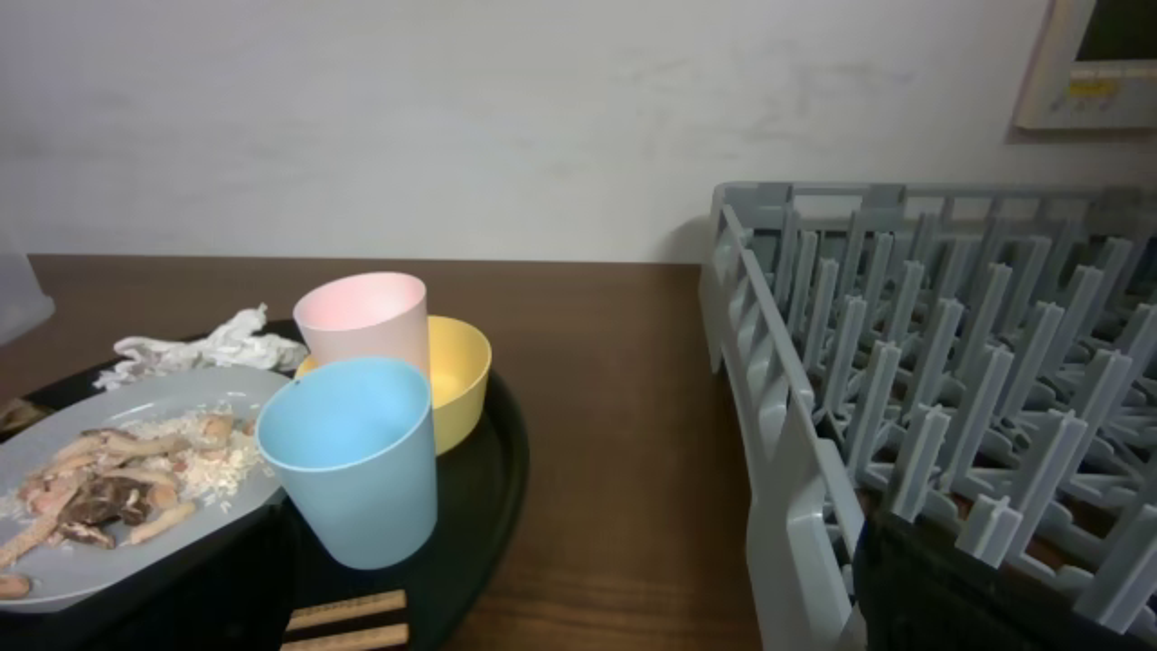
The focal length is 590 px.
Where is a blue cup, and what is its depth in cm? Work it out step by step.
Location: (344, 422)
Opposite edges: (313, 371), (426, 540)
Size in pixels = √((426 - 313)² + (540 - 371)²) = 203 px
True size ≈ 10.1 cm
Distance from the camera = focal length · true size / size in pixels = 590 · 10.1 / 203 = 29.4 cm
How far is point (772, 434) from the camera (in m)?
0.276
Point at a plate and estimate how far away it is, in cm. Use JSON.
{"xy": [75, 570], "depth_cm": 28.8}
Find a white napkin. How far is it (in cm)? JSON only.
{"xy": [230, 346], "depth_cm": 43.4}
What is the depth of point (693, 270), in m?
0.612
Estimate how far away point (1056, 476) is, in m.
0.234
